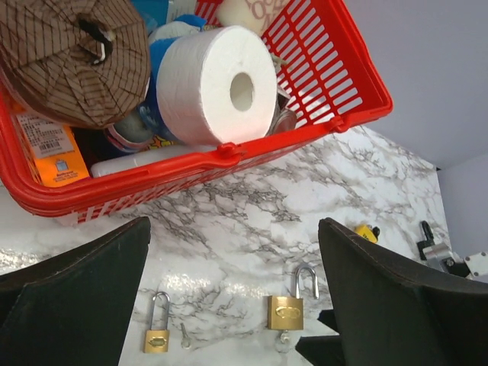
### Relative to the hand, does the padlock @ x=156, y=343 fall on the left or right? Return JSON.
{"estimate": "left"}

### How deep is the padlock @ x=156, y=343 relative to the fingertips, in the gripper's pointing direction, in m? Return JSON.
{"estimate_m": 0.007}

